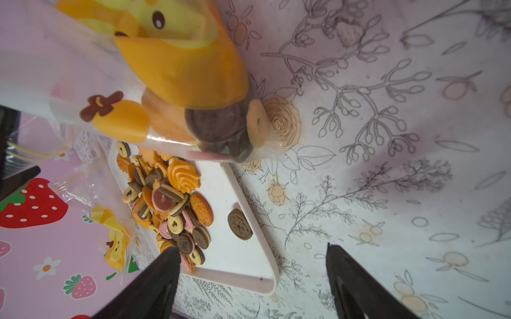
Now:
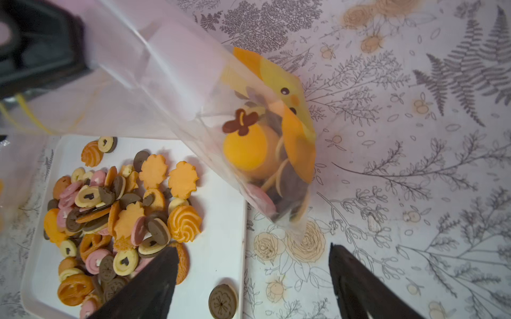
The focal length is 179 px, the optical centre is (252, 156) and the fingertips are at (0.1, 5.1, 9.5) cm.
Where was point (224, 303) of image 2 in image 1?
[240, 224]
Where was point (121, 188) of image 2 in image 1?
[139, 176]
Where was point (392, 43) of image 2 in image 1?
out of view
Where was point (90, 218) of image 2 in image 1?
[138, 206]
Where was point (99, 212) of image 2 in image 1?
[139, 200]
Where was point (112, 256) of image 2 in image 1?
[170, 223]
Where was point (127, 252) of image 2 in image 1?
[170, 217]
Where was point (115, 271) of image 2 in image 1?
[173, 232]
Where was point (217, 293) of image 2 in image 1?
[231, 218]
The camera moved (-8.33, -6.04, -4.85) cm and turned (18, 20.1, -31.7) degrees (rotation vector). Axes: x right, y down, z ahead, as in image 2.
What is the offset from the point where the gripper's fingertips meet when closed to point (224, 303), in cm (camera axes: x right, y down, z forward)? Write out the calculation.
Same point in image 1: (240, 224)
Lens distortion: small
Corrected for the turn = (240, 224) rotated by (-18, -20.1, 31.7) degrees = (98, 269)
Parallax in x = 98 − 224 = -126 px
Pixels from centre = 98 − 252 = -154 px
Depth = (focal length × move right − pixels from centre × move ahead) / parallax = (179 × (-8.33) − (-154) × (-4.85)) / (-126) = (-1491.07 − 746.9) / (-126) = -2237.97 / (-126) = 17.8 cm
Right of the camera ≈ -2.7 cm
Down from the camera ≈ 13.7 cm
Offset = (right, down, depth) − fingertips = (-2.7, 13.7, 17.8) − (0.1, 5.1, 9.5) = (-2.8, 8.6, 8.3) cm
Would the fingertips close on that exact spot? no
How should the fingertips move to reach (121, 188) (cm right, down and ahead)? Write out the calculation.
Same point in image 1: (139, 176)
Lens distortion: small
Corrected for the turn = (139, 176) rotated by (-18, -20.1, 31.7) degrees = (8, 139)
Parallax in x = 8 − 121 = -113 px
Pixels from centre = 8 − 252 = -244 px
Depth = (focal length × move right − pixels from centre × move ahead) / parallax = (179 × (-8.33) − (-244) × (-4.85)) / (-113) = (-1491.07 − 1183.4) / (-113) = -2674.47 / (-113) = 23.7 cm
Right of the camera ≈ -17.4 cm
Down from the camera ≈ 4.0 cm
Offset = (right, down, depth) − fingertips = (-17.4, 4.0, 23.7) − (0.1, 5.1, 9.5) = (-17.5, -1.1, 14.2) cm
Would the fingertips close on that exact spot? no
